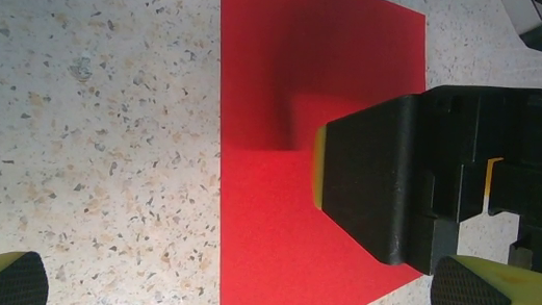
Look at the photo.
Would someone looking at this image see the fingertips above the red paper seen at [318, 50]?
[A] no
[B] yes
[A] no
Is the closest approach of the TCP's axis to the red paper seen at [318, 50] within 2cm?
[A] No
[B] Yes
[A] No
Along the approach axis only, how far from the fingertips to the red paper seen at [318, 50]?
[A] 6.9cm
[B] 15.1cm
[B] 15.1cm
